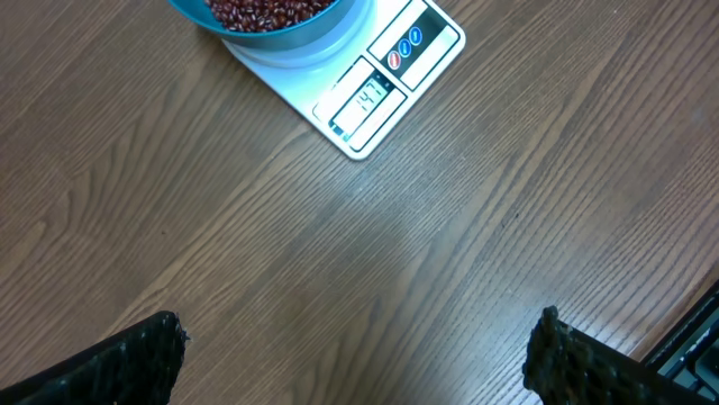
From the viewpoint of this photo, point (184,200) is 0.344 m away.
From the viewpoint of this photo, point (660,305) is 0.321 m away.
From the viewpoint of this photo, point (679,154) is 0.326 m away.
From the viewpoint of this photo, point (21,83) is 0.358 m away.
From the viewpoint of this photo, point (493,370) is 0.325 m away.
